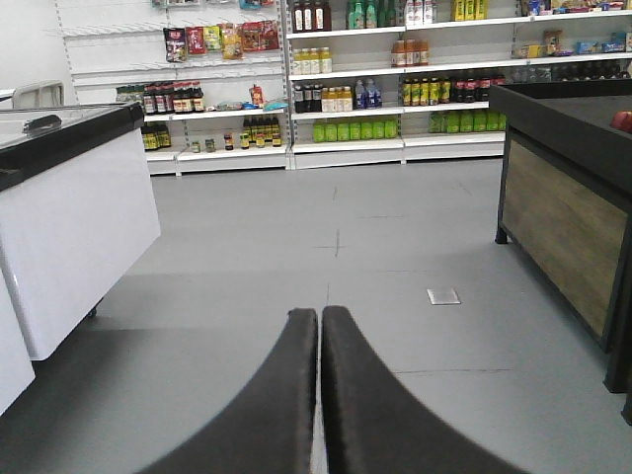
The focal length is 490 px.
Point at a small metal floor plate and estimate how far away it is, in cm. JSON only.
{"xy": [443, 297], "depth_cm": 197.0}
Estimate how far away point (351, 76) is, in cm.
397.6
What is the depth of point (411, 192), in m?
3.23
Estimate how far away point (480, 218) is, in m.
2.72
